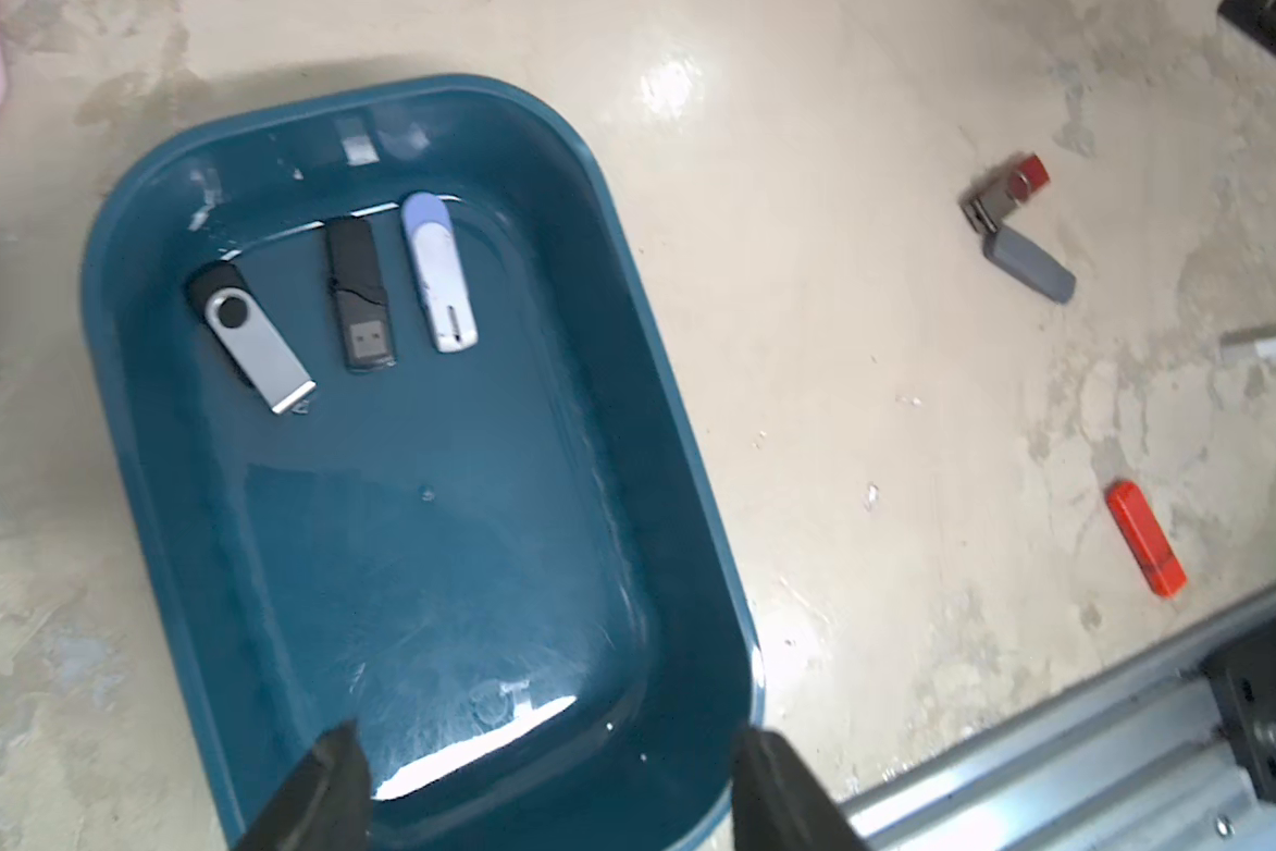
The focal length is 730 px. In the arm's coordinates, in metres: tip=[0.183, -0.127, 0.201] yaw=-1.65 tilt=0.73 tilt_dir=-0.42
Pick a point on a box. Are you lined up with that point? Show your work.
Box: at (451, 554)
Going straight down, the gripper lands at: (415, 609)
Gap right in the picture ≈ 0.013 m
Gap up in the picture ≈ 0.018 m
Picture right, in the arm's axes = (cos(yaw), sin(yaw)) = (cos(-1.65), sin(-1.65)) = (-0.079, -0.997)
Picture up, in the arm's axes = (-sin(yaw), cos(yaw)) = (0.997, -0.079)
Move = gap right · picture right + gap up · picture up = 0.013 · (-0.079, -0.997) + 0.018 · (0.997, -0.079) = (0.017, -0.014) m
Goal = tip + move = (0.183, -0.127) + (0.017, -0.014) = (0.200, -0.141) m
Length of the move = √(0.017² + (-0.014)²) = 0.022 m
Lined up (within 0.02 m)? 0.022 ≥ 0.02, so no
